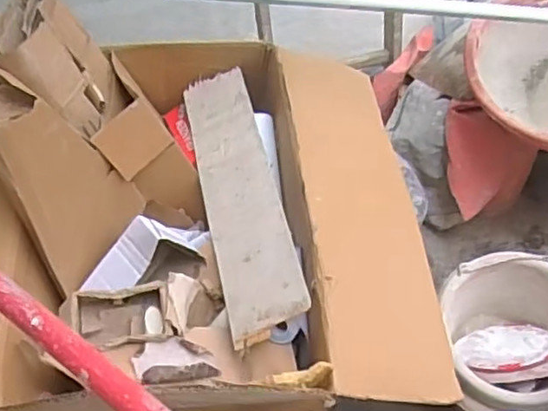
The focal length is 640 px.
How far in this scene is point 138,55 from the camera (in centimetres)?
121.2

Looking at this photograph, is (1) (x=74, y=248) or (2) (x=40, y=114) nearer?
(2) (x=40, y=114)

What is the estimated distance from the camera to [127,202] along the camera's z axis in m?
1.04

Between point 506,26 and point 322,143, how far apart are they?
1.800 feet

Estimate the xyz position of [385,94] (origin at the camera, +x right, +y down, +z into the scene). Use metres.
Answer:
(0.266, -0.264, 1.525)

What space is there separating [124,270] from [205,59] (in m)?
0.47

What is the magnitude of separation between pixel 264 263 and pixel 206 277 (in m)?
0.09

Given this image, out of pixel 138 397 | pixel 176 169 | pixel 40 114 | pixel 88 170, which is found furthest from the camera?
pixel 176 169

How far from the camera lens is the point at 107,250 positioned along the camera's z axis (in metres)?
1.02

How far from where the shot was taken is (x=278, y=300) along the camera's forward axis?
34.62 inches

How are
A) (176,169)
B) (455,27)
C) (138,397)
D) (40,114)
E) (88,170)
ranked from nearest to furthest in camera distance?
(138,397)
(40,114)
(88,170)
(176,169)
(455,27)

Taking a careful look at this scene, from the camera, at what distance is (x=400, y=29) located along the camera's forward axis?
1465 mm

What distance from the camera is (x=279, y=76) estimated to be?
114.1cm

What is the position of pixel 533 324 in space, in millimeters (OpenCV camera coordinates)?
(462, 212, 1140)

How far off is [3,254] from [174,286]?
243 millimetres

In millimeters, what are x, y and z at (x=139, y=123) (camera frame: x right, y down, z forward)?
(-211, -128, 993)

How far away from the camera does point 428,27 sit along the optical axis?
4.933ft

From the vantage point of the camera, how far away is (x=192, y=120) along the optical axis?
116.6cm

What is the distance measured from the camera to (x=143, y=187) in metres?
1.05

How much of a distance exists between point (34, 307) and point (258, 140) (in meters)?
0.61

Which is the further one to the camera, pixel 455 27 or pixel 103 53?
pixel 455 27

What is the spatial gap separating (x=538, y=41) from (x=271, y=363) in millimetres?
885

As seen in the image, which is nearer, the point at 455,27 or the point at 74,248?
the point at 74,248
